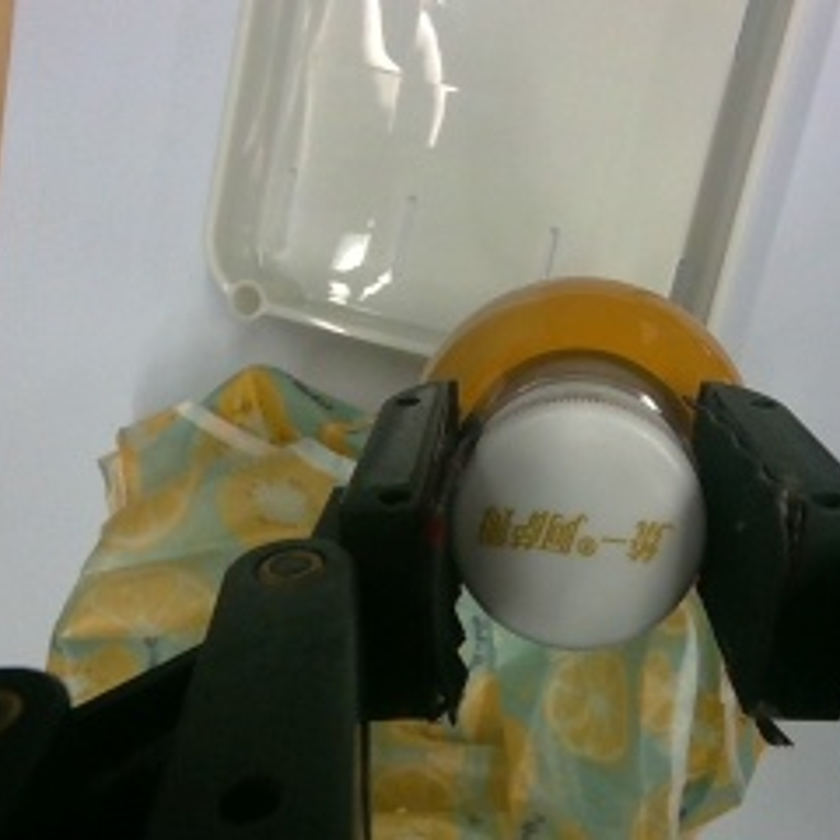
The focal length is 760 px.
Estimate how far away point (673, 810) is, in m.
0.283
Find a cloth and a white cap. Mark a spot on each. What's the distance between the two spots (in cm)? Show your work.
Cloth: at (596, 743), depth ~ 28.6 cm
White cap: at (575, 509), depth ~ 9.1 cm
Gap across the image ~ 11.4 cm
Depth gap = 28.6 - 9.1 = 19.5 cm
Distance = sqrt(gap across the image**2 + depth gap**2) = sqrt(11.4**2 + 19.5**2) = 22.6 cm
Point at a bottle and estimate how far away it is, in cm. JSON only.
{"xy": [582, 358], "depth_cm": 11.3}
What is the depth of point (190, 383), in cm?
35.5
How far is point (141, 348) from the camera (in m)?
0.355
